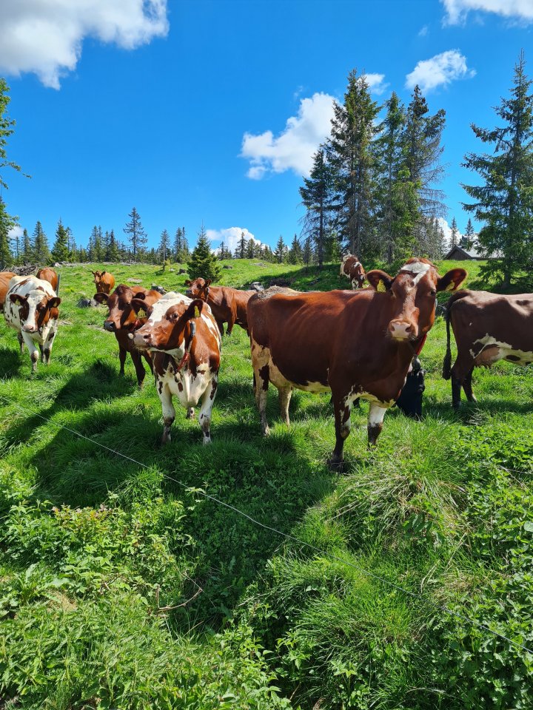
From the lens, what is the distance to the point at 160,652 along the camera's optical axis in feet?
8.63

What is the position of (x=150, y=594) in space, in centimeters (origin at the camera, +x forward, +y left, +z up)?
(320, 102, -211)

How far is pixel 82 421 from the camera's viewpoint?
5.94m

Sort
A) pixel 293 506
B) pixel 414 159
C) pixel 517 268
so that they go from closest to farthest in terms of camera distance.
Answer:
pixel 293 506 → pixel 517 268 → pixel 414 159

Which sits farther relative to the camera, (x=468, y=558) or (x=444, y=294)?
(x=444, y=294)

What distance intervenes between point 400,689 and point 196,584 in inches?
72.2

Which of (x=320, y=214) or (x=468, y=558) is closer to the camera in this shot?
(x=468, y=558)

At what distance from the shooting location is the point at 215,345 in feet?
19.6

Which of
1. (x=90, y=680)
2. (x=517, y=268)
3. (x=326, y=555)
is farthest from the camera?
(x=517, y=268)

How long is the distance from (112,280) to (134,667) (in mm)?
14322

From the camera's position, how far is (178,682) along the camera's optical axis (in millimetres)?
2346

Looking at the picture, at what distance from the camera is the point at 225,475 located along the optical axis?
4574 millimetres

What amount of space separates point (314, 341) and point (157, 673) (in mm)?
3860

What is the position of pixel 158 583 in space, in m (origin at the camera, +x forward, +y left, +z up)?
(3.37, 1.00, -2.12)

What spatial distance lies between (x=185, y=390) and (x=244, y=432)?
4.67 ft

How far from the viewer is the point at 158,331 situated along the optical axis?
4645 mm

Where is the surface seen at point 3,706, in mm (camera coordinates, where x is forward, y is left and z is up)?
(2258, 1636, -2188)

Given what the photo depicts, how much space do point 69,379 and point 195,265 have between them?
21.7m

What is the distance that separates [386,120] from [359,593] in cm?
3045

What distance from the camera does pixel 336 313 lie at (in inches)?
200

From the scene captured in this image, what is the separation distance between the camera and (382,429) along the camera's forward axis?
5.22m

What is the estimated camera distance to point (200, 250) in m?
27.9

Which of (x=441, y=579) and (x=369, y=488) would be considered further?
(x=369, y=488)
